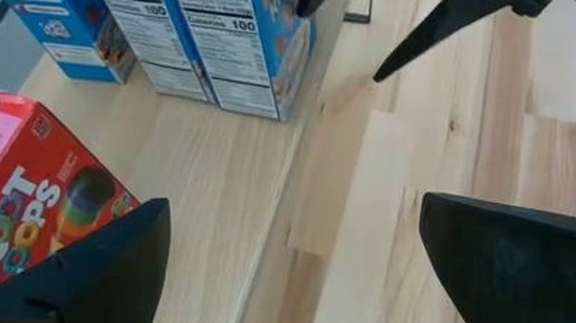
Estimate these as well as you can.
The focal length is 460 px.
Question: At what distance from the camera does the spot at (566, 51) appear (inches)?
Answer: The camera is 18.1 inches from the spot at (566, 51).

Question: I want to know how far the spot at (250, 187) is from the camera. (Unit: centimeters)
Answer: Close to 25.8 centimeters.

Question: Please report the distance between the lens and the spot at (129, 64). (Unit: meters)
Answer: It's about 0.295 meters away.

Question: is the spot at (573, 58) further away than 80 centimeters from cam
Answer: nope

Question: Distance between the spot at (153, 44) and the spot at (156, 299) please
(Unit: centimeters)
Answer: ~17.8 centimeters

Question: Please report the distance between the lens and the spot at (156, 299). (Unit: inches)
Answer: The depth is 3.7 inches.

